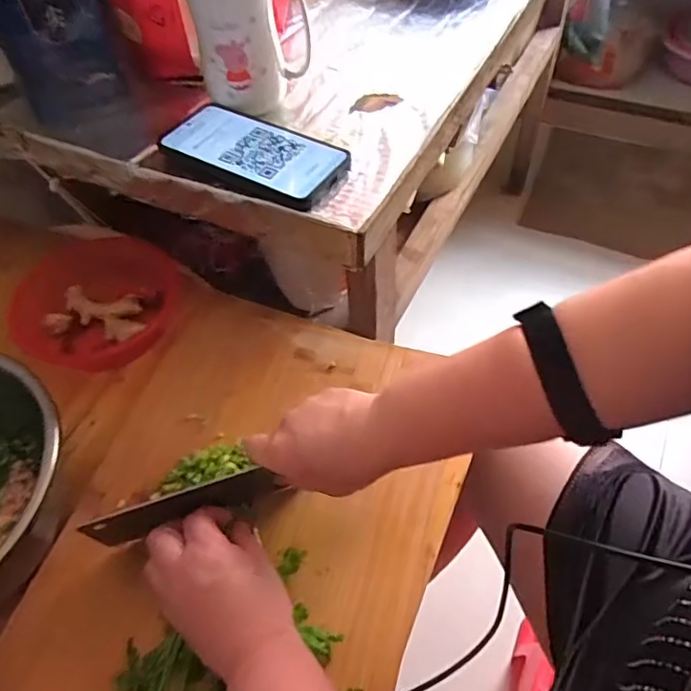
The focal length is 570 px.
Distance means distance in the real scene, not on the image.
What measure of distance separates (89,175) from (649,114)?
6.010 ft

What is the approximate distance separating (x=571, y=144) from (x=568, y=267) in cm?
62.2

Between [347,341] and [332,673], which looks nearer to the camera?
[332,673]

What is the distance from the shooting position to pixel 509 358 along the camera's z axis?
343 mm

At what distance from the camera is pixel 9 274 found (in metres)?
0.686

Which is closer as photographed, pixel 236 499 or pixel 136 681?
pixel 136 681

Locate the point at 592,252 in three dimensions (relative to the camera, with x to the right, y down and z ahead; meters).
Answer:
(0.668, -0.252, 1.533)

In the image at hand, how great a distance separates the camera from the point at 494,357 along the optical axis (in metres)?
0.347

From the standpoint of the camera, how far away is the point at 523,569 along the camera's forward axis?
0.557 meters

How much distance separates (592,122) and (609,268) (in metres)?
0.626

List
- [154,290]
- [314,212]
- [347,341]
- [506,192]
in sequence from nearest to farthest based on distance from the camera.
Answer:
[314,212], [347,341], [154,290], [506,192]

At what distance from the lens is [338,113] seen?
0.544 meters

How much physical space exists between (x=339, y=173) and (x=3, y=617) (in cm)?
44.2

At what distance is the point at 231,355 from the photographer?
0.576 metres

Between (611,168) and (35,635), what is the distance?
2018 mm

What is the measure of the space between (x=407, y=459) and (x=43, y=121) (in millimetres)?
472

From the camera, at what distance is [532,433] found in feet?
1.144

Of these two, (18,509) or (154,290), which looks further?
(154,290)

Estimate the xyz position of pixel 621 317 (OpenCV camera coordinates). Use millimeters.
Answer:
(148, -15, 305)

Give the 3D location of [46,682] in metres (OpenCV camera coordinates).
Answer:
(-0.220, 0.248, 0.418)

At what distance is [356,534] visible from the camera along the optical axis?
477 millimetres

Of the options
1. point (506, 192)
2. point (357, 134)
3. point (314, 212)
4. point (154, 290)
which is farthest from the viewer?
point (506, 192)

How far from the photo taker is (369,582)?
1.478ft
